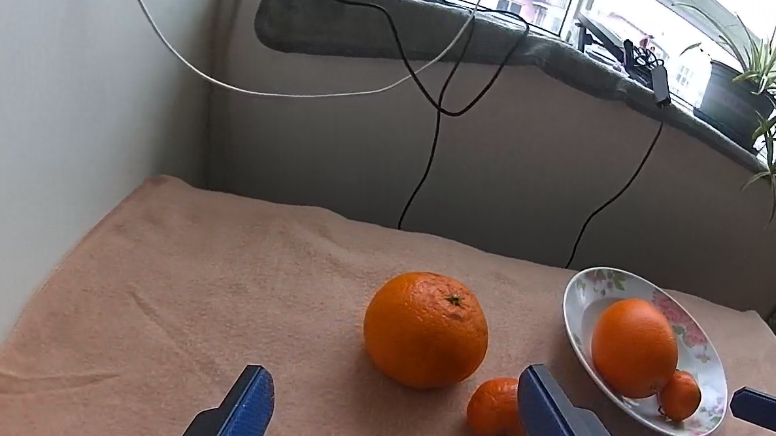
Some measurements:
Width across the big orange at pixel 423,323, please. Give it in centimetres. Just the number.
7.1
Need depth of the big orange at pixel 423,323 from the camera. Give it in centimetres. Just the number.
20.9
